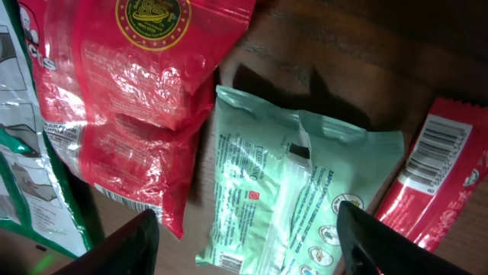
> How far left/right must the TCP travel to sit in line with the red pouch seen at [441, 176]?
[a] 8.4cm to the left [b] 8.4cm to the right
b
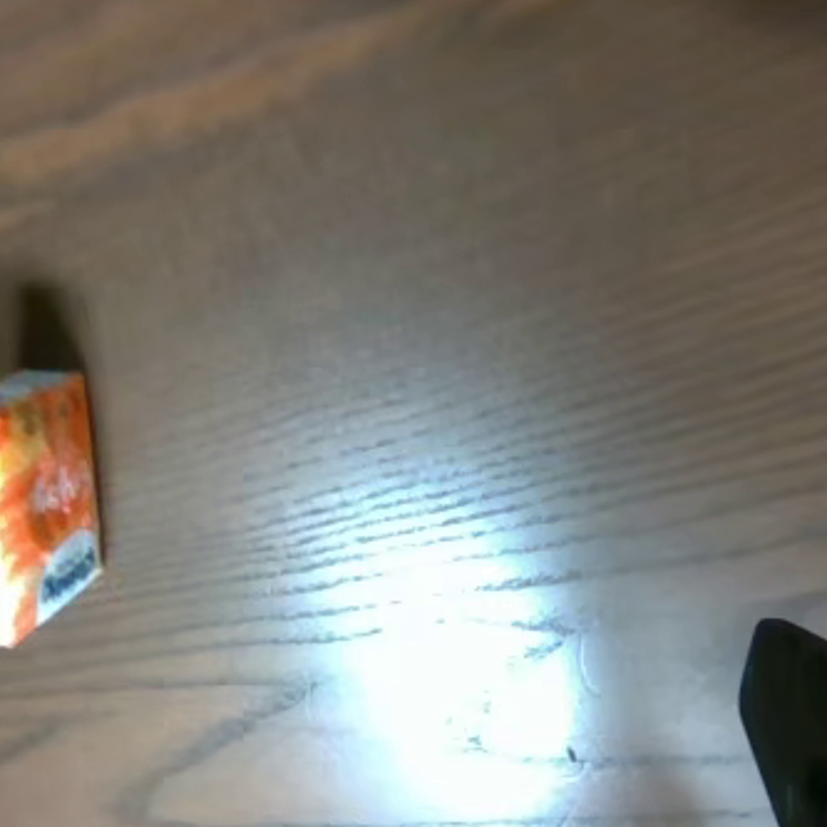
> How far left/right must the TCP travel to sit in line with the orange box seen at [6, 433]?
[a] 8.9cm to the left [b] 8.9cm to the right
a
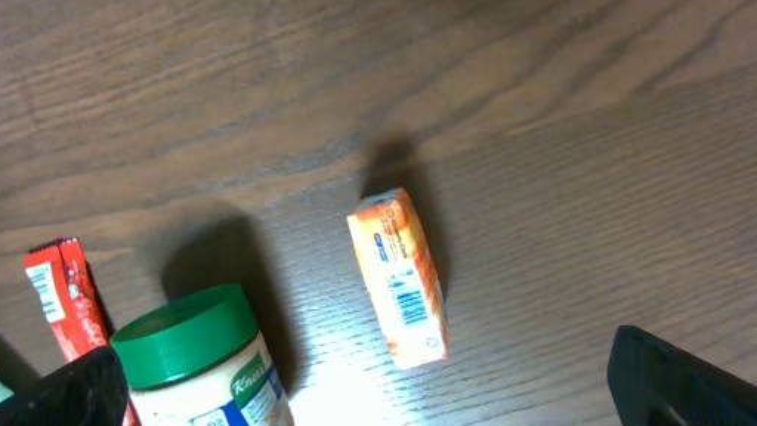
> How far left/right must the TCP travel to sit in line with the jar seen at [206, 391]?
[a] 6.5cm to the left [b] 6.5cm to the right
a
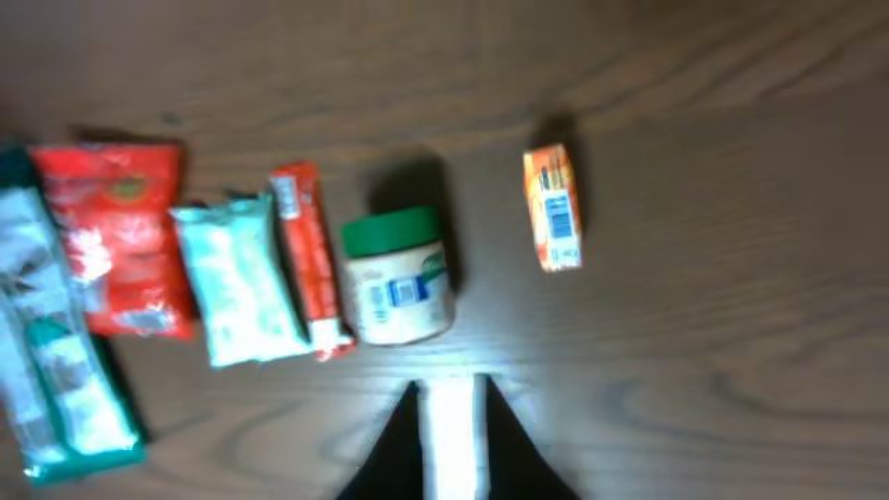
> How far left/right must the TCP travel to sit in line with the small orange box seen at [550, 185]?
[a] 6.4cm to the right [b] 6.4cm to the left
a
